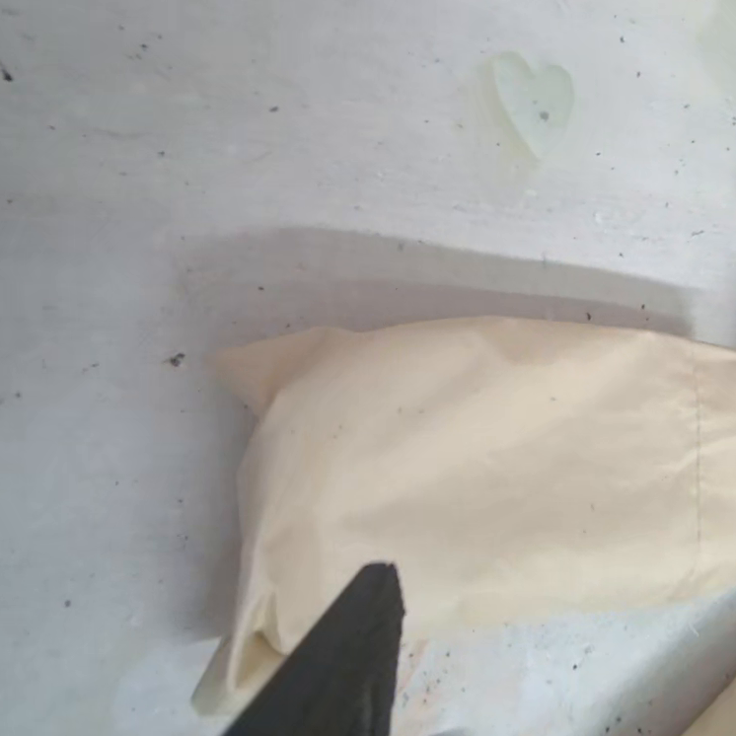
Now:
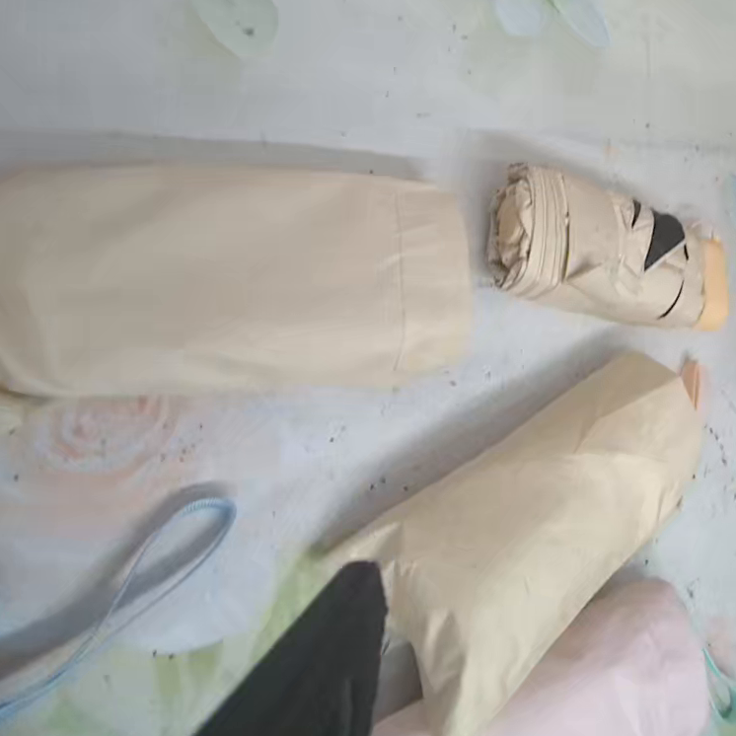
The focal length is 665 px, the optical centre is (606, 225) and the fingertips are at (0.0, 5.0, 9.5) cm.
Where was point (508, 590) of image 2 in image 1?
out of view
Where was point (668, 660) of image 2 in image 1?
out of view
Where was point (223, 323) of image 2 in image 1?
[514, 549]
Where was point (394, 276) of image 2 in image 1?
[691, 483]
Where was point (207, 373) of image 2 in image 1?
[489, 622]
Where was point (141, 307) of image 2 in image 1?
[436, 537]
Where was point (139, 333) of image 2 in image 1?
[428, 567]
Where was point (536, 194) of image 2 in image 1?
out of view
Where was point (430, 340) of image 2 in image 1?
[718, 567]
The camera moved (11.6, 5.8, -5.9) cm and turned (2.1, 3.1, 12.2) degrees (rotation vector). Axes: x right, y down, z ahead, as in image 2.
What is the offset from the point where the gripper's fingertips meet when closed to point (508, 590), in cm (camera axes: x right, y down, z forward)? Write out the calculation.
In image 1: out of view, so can't triangulate
Depth by eye ≈ 24.1 cm
Right of the camera ≈ -3.6 cm
Down from the camera ≈ 12.4 cm
Offset = (right, down, depth) - fingertips = (-3.6, 12.4, 24.1) - (0.0, 5.0, 9.5) = (-3.6, 7.4, 14.6) cm
Would closing now pinch that exact spot? no
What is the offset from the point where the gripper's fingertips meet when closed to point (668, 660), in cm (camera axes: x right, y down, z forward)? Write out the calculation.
In image 1: out of view, so can't triangulate
Depth by eye ≈ 28.4 cm
Right of the camera ≈ 2.7 cm
Down from the camera ≈ 17.4 cm
Offset = (right, down, depth) - fingertips = (2.7, 17.4, 28.4) - (0.0, 5.0, 9.5) = (2.7, 12.4, 18.9) cm
Would closing now pinch that exact spot? no
